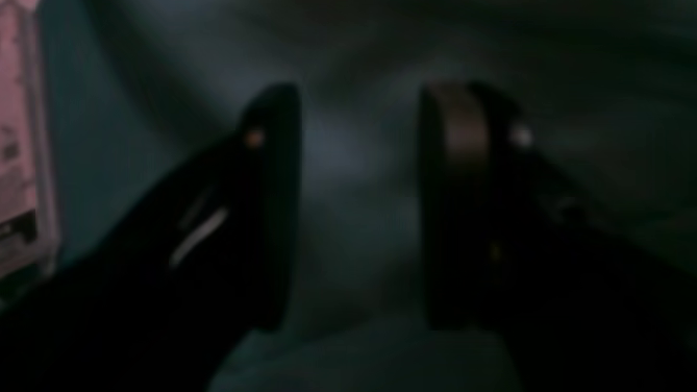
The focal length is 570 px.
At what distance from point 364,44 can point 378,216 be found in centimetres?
7.0

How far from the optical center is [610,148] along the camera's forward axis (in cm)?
17.9

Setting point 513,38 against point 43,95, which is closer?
point 513,38

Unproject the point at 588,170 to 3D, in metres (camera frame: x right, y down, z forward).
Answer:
(0.078, -0.008, 0.180)

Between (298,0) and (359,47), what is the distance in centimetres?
3.9

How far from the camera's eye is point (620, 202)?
0.174 metres

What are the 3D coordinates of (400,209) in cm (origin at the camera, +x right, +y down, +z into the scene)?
(1.9, 0.4, 19.7)

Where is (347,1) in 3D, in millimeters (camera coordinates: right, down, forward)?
(0, -80, 230)

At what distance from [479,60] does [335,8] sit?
0.066 m

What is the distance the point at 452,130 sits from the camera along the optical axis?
8.8cm

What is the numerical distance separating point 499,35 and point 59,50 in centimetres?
20.9

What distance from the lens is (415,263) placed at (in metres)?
0.191

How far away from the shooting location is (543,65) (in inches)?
7.64

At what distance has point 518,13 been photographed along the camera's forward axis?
20.2 centimetres

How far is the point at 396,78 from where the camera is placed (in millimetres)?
212

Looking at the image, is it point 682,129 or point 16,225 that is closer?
point 682,129

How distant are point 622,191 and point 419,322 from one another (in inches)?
3.04

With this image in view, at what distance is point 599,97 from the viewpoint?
0.184 m

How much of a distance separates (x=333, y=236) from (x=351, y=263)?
0.039 ft

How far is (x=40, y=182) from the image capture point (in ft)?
0.798
